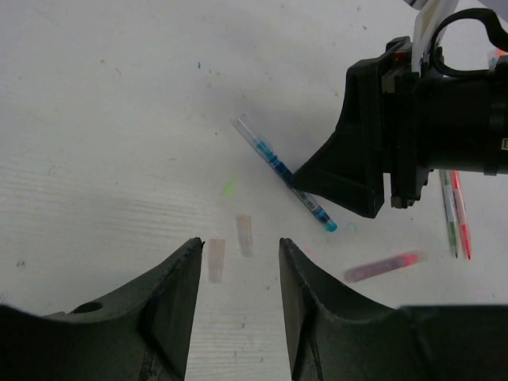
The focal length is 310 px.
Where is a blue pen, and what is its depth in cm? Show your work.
Pixel: (256, 140)
Opposite edges: (237, 118), (334, 230)
Size in pixels = √((334 - 237)² + (230 - 118)²) = 148 px
True size ≈ 14.0 cm
Depth = focal length × true size / size in pixels = 310 × 14.0 / 148 = 29.3 cm
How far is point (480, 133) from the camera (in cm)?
16.1
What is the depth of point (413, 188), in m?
0.190
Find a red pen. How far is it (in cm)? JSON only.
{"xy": [456, 180], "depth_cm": 41.6}
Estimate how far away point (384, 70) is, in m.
0.167
